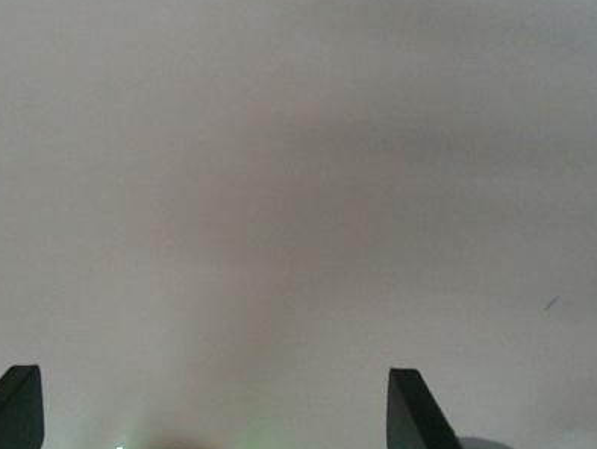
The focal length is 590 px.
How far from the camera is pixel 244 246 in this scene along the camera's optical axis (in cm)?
58.8

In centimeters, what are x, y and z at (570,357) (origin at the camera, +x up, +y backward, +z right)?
(-14.0, -66.1, 28.8)

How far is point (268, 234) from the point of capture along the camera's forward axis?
58.3 cm

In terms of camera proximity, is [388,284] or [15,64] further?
[388,284]

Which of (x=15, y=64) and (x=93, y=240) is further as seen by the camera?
(x=93, y=240)

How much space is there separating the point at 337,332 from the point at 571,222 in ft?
0.842

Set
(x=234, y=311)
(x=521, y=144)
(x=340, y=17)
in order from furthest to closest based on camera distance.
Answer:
(x=234, y=311)
(x=521, y=144)
(x=340, y=17)

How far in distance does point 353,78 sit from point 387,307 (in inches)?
9.63

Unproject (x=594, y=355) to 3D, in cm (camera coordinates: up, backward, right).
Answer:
(-13.8, -66.0, 31.3)

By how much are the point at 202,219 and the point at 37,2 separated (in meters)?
0.245

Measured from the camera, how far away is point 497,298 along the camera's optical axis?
2.052 feet

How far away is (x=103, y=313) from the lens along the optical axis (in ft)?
2.037

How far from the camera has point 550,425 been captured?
705 millimetres

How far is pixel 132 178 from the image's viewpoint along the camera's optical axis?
550 millimetres

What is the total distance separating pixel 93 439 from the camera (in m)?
0.701

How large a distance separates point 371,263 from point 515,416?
263mm

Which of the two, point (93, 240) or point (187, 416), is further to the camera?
point (187, 416)

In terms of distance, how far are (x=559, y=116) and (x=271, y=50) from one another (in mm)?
264

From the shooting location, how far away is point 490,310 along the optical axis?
63.2cm

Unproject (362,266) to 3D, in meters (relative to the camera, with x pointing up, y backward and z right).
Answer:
(-0.041, -0.603, 0.064)

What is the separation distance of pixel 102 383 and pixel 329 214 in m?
0.328

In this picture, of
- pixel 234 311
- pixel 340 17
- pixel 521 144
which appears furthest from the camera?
pixel 234 311

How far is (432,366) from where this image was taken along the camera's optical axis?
2.268 feet
